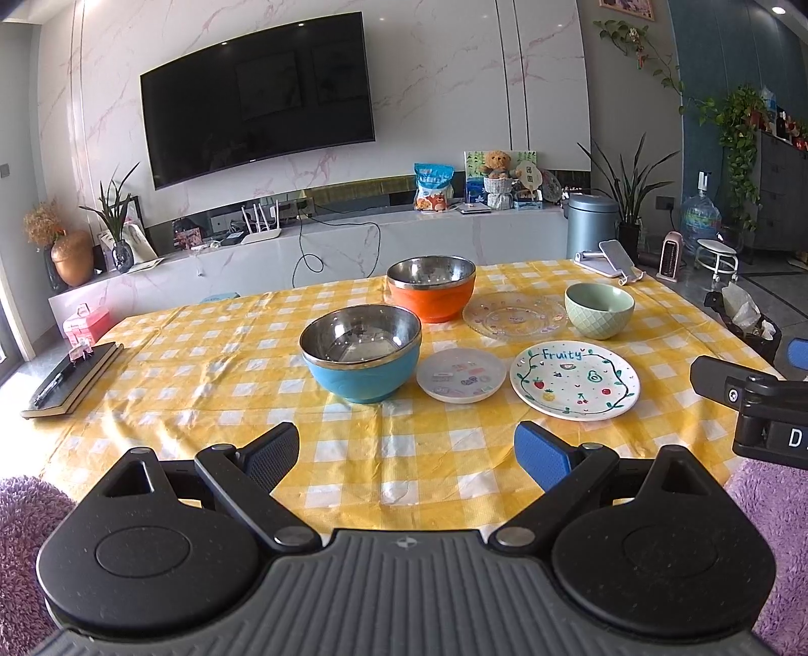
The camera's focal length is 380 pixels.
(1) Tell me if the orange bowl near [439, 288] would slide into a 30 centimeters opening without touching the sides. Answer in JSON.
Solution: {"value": true}
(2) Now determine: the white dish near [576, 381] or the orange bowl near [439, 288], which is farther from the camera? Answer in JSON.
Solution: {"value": "orange bowl"}
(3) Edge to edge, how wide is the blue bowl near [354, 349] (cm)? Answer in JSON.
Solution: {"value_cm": 11.9}
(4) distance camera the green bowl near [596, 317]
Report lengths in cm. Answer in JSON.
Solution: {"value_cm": 42.1}
